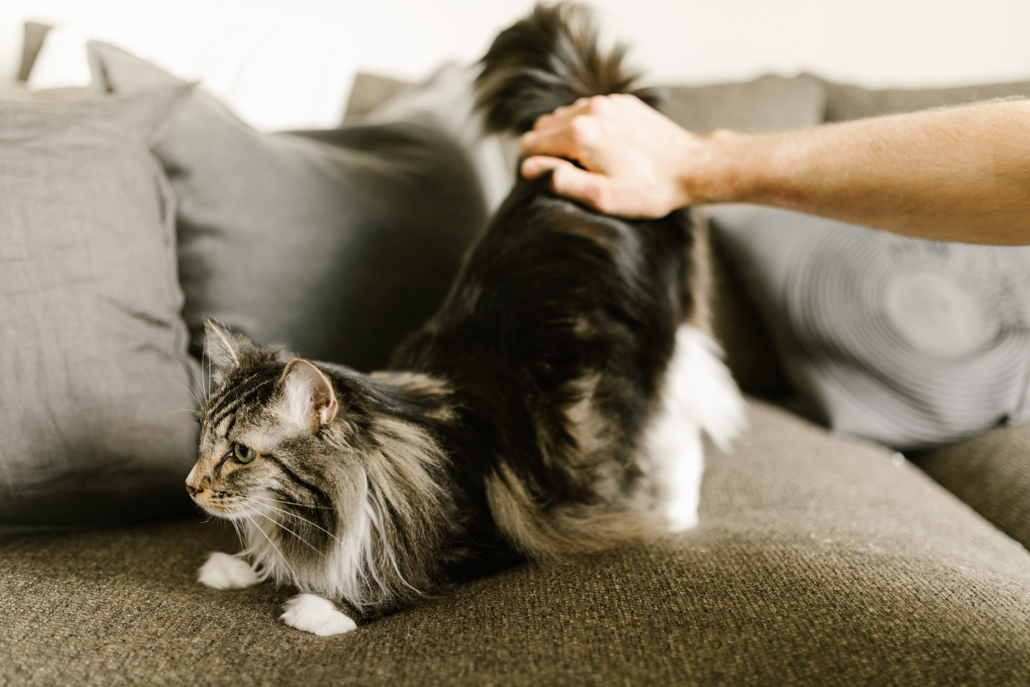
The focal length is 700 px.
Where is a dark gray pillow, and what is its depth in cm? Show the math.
Pixel: (309, 221)
Endpoints: (96, 79), (448, 283)
Size in the image = sqrt((448 - 96)^2 + (283 - 79)^2) = 407 px
Real size ≈ 42.0 cm
Distance from the camera = focal length * real size / size in the image = 700 * 42.0 / 407 = 72.2 cm
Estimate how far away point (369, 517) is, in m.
0.523
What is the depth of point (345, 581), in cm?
51.2
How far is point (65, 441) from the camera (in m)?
0.541
